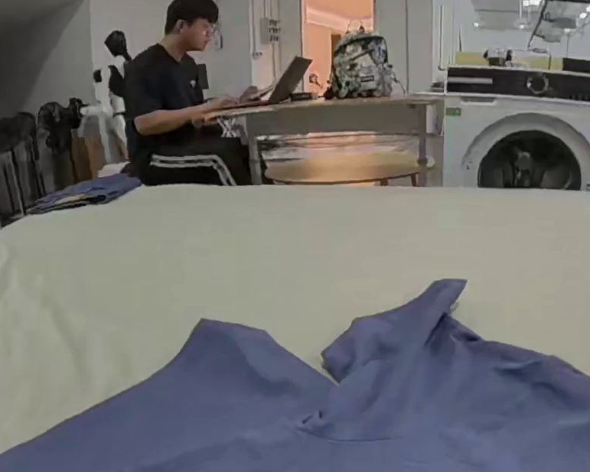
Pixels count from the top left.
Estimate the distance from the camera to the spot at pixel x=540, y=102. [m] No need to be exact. 1.16 m.
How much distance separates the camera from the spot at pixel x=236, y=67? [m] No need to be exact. 6.09 m.
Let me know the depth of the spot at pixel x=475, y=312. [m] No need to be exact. 0.40 m.
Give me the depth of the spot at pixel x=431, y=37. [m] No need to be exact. 5.64 m.
